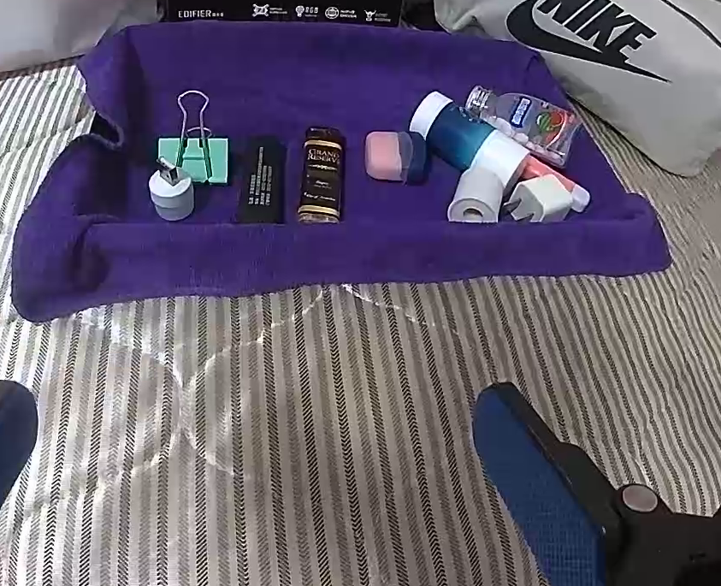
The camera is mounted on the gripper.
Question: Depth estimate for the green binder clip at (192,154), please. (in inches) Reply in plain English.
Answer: In camera coordinates, the green binder clip at (192,154) has a depth of 11.1 in.

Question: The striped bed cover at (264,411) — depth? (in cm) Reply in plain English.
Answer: The striped bed cover at (264,411) lies at roughly 22.8 cm from the camera.

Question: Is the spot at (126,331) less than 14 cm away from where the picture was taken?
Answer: No.

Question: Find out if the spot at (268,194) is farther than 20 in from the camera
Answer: No.

